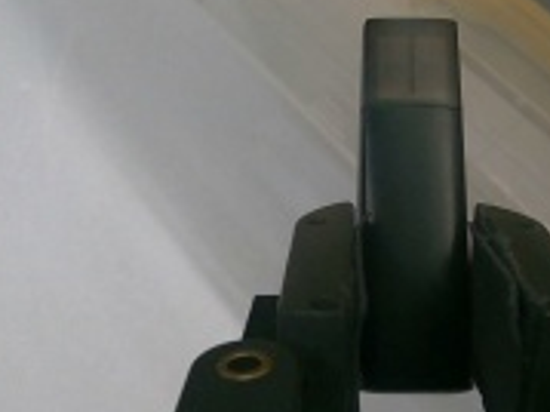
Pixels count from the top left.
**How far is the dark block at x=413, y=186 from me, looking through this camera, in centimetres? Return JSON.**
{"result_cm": 9.5}

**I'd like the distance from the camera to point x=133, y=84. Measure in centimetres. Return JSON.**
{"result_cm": 29.3}

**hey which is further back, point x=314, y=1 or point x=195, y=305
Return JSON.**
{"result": "point x=314, y=1"}

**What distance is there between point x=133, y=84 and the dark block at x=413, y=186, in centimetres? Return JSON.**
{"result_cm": 21.8}

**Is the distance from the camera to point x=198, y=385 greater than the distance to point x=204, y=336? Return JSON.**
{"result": false}

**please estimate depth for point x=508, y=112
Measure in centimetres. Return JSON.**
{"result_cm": 25.1}

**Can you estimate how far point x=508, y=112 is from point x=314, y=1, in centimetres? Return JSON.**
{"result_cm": 10.0}

